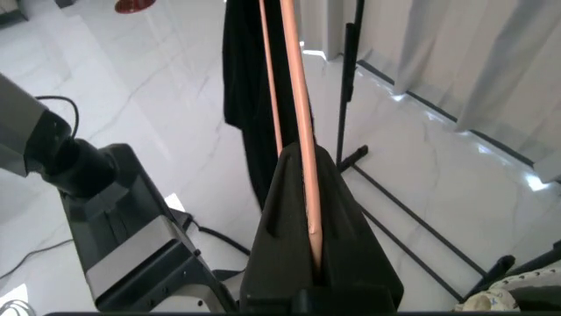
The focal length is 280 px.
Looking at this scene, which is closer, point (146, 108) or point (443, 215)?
point (443, 215)

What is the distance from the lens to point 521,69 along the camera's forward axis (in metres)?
1.163

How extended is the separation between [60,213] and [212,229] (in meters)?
0.809

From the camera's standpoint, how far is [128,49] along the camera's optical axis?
2254 mm

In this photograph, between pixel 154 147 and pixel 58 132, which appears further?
pixel 154 147

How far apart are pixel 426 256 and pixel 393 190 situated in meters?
0.317

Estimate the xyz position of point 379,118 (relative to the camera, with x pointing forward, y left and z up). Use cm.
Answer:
(158.2, -56.9, 22.1)

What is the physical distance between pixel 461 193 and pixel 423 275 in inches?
17.20

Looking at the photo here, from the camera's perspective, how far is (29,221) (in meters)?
1.402

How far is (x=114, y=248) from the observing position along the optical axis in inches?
17.30

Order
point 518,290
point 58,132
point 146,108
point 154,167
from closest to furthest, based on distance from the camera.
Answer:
point 58,132 → point 518,290 → point 154,167 → point 146,108

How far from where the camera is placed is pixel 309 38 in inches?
77.44

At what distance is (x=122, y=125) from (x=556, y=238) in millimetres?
2202

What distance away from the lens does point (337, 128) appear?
156.7 cm

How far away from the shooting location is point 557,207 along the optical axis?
1184 mm

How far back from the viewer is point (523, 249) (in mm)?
1101

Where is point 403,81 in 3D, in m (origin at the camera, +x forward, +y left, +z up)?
(1.593, -0.709, 0.436)

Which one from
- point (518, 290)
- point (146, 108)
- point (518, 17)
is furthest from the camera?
point (146, 108)

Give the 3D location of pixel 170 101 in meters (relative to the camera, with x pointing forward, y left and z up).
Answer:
(1.823, 0.691, 0.367)

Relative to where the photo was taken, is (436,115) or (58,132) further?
(436,115)

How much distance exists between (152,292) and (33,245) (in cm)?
133.2

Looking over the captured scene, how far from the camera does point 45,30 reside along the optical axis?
102.72 inches

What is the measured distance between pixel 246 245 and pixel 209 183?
14.99 inches
